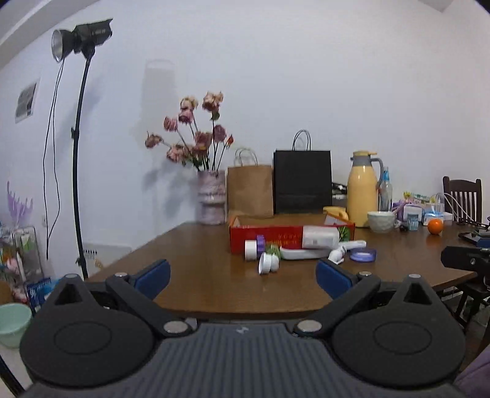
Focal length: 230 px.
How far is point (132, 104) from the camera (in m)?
1.097
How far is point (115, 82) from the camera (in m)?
1.090
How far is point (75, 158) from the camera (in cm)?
79.1
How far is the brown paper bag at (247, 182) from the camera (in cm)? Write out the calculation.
Real span ≈ 21.0 cm
Edge pixels: (227, 183), (272, 182)
Span in pixels = √((272 - 227)² + (183 - 182)²) = 45 px
Distance = focal length × real span / span in pixels = 230 × 21.0 / 45 = 107.3 cm
